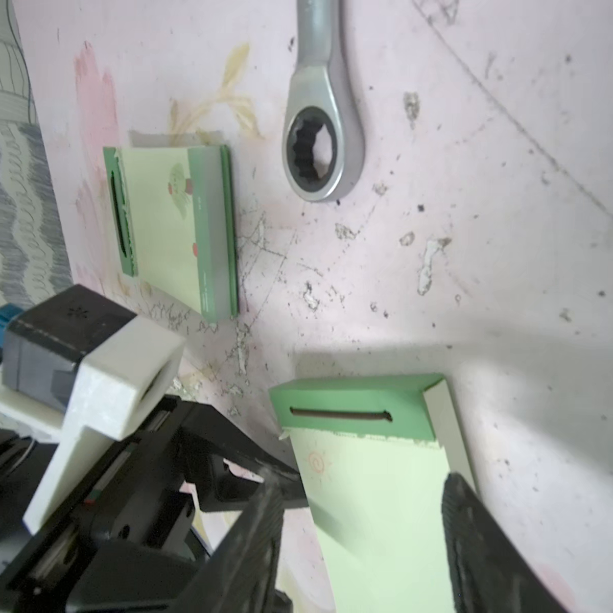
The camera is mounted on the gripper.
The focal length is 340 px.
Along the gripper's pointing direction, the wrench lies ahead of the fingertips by 7.6 cm.
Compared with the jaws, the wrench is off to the left.
